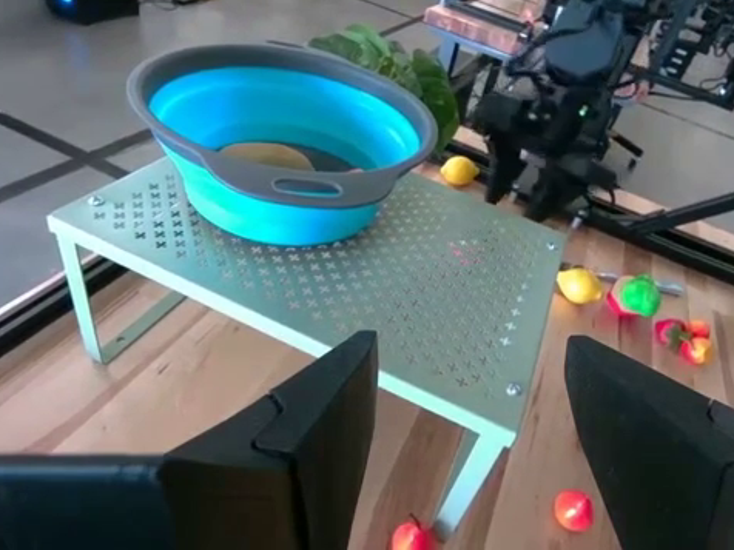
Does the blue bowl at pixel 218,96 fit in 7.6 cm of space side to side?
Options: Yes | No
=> No
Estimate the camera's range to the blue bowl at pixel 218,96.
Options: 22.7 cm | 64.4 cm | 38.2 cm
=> 38.2 cm
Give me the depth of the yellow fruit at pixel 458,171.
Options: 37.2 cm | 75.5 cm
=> 75.5 cm
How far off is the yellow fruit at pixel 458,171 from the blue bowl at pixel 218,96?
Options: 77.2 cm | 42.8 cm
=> 42.8 cm
